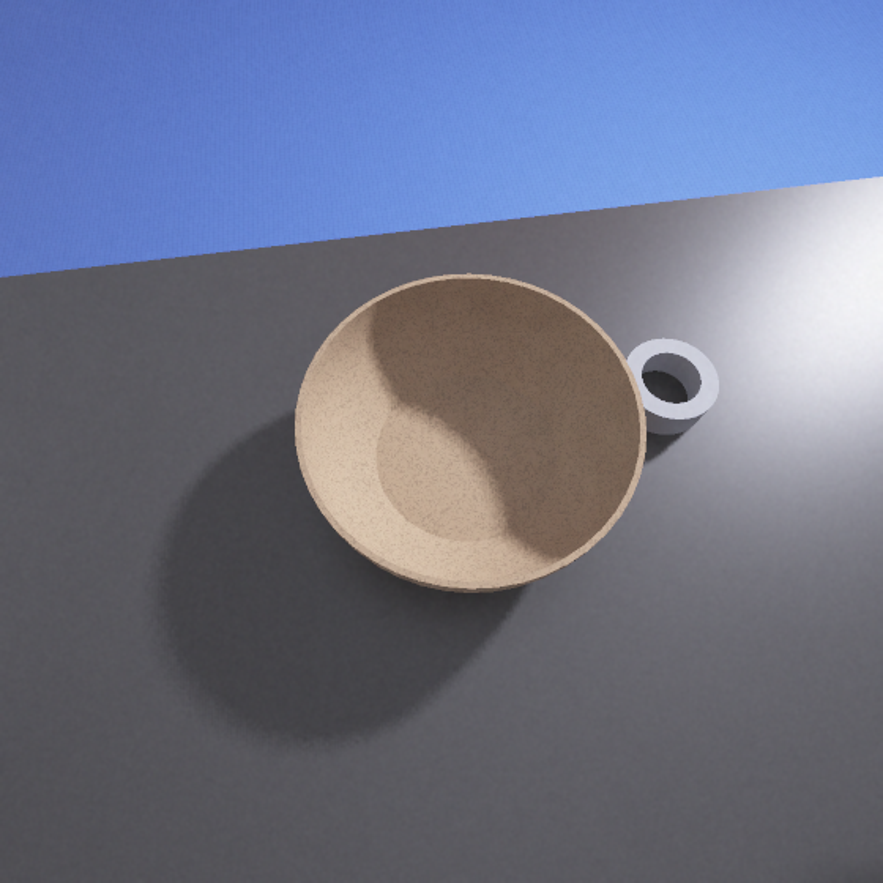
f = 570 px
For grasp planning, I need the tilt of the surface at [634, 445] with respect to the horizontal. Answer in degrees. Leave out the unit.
83
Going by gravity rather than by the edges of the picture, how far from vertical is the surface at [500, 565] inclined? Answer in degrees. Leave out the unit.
45
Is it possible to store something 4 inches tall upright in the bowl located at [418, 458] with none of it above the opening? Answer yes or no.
No.
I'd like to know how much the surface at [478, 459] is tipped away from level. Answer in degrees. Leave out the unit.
0
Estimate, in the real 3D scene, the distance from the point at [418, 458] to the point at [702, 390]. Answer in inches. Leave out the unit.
6
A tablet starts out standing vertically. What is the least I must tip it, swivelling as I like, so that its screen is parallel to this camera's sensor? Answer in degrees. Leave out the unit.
66
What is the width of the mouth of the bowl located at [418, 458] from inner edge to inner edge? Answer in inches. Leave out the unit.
6
